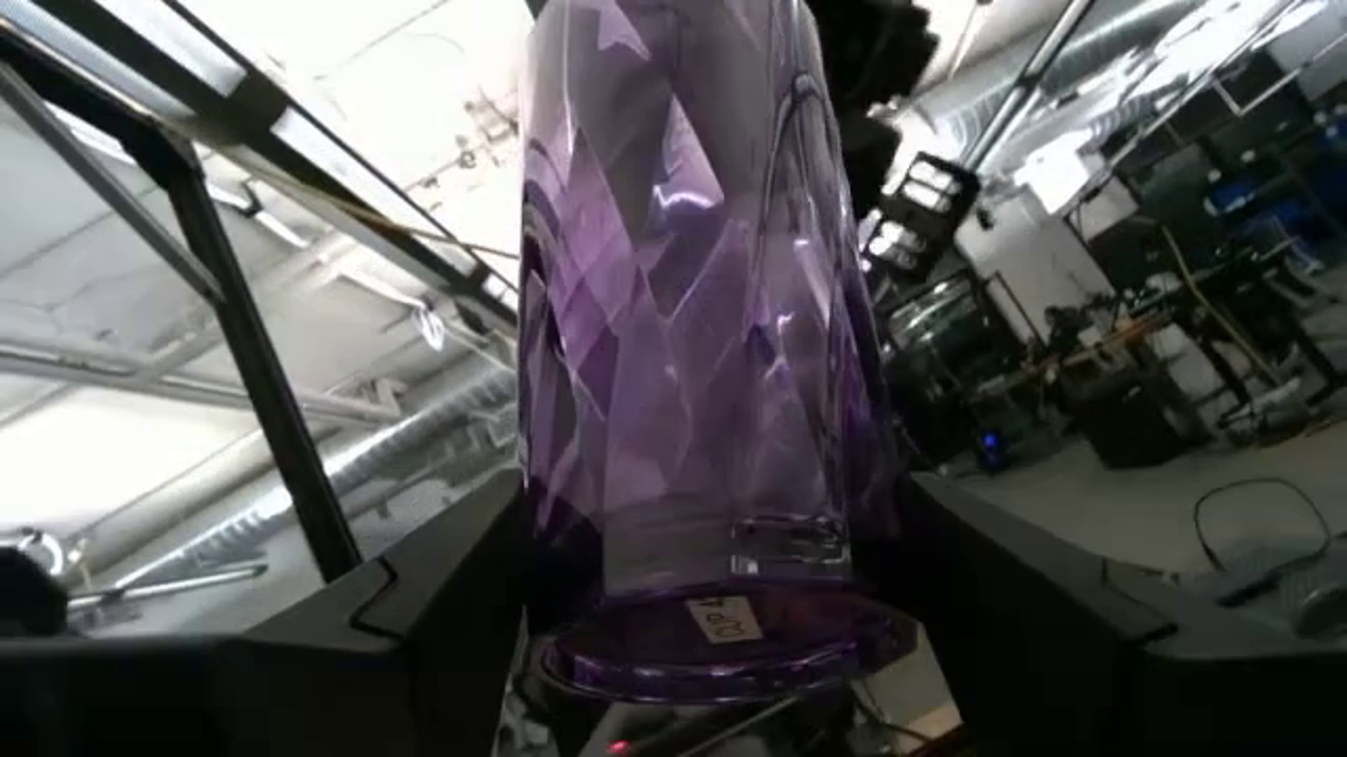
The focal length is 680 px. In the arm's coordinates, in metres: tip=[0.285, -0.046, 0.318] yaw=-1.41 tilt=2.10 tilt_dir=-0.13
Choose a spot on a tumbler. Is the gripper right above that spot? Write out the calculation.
Tumbler: at (704, 335)
Spot straight below the gripper: (806, 650)
Offset right in the image ≈ 0.005 m, ignoring height (the point only appears left of the landing spot because of the viewpoint)
Offset up in the image ≈ -0.022 m, ignoring height (the point only appears above the landing spot because of the viewpoint)
Image right, in the arm's axes = (cos(yaw), sin(yaw)) = (cos(-1.41), sin(-1.41)) = (0.160, -0.987)
Image up, in the arm's axes = (-sin(yaw), cos(yaw)) = (0.987, 0.160)
Move = offset right × image right + offset up × image up = 0.005 × (0.160, -0.987) + (-0.022) × (0.987, 0.160) = (-0.021, -0.008) m
New position = tip + move = (0.285, -0.046) + (-0.021, -0.008) = (0.264, -0.054) m
Distance to move = √((-0.021)² + (-0.008)²) = 0.022 m
Lined up (within 0.02 m)? 0.022 ≥ 0.02, so no
